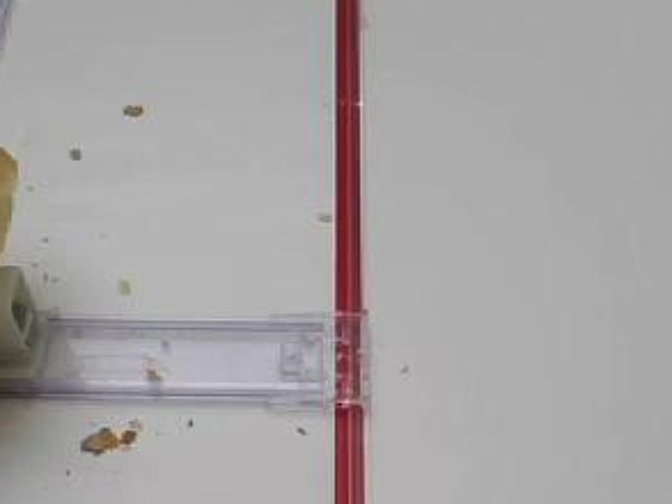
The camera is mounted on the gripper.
So how far away from us is the point at 19,243 in this picture (centimeters)? Roughly is fine. -> around 44 cm
So how far away from us is the point at 299,202 in this picture (centimeters)? Roughly is fine. -> around 45 cm
So how far away from us is the point at 124,447 in this picture (centimeters)? Roughly is fine. -> around 38 cm
So how far away from us is the point at 647,443 in this picture (centimeters)? Roughly is fine. -> around 38 cm
